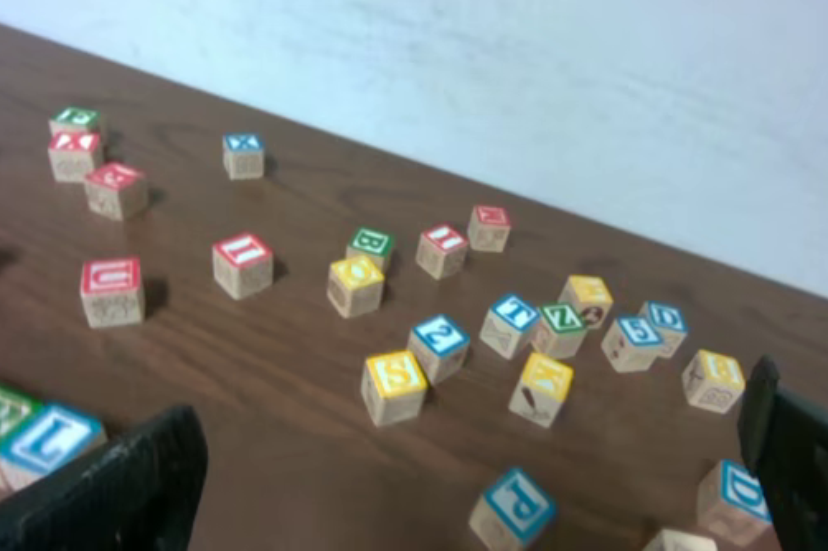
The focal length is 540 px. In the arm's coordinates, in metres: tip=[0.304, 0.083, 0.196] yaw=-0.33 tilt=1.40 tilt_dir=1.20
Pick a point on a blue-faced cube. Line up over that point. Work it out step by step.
Blue-faced cube: pixel (512, 317)
Spot straight below the gripper: below the picture
Gap right in the picture ≈ 0.070 m
Gap up in the picture ≈ 0.236 m
Picture right, in the arm's axes = (cos(yaw), sin(yaw)) = (cos(-0.33), sin(-0.33)) = (0.946, -0.324)
Picture up, in the arm's axes = (-sin(yaw), cos(yaw)) = (0.324, 0.946)
Move = gap right × picture right + gap up × picture up = 0.070 × (0.946, -0.324) + 0.236 × (0.324, 0.946) = (0.143, 0.201) m
Goal = tip + move = (0.304, 0.083) + (0.143, 0.201) = (0.447, 0.284) m
Length of the move = √(0.143² + 0.201²) = 0.247 m
Lined up before moving (within 0.02 m)? 0.247 ≥ 0.02, so no
